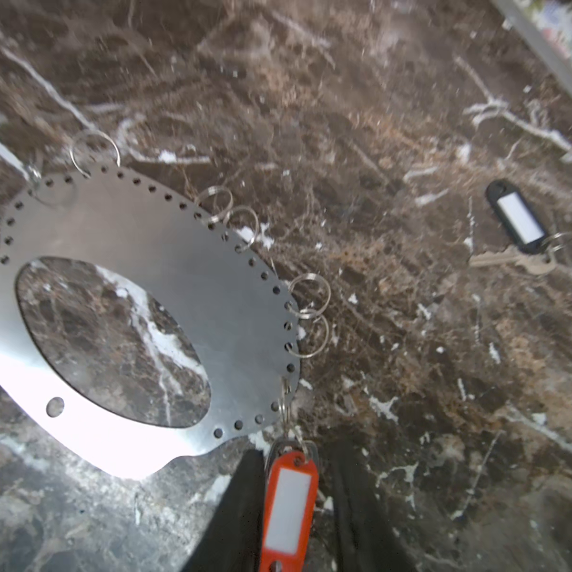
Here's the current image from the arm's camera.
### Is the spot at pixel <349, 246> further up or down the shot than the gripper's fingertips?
Up.

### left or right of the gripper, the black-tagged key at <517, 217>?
Right.

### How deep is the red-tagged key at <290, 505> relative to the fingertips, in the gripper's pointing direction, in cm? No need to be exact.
Roughly 2 centimetres.

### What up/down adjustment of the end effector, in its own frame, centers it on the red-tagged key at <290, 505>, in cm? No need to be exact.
Down: 6 centimetres.

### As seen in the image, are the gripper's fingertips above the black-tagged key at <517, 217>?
No.

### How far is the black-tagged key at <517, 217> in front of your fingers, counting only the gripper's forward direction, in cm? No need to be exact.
Roughly 12 centimetres.

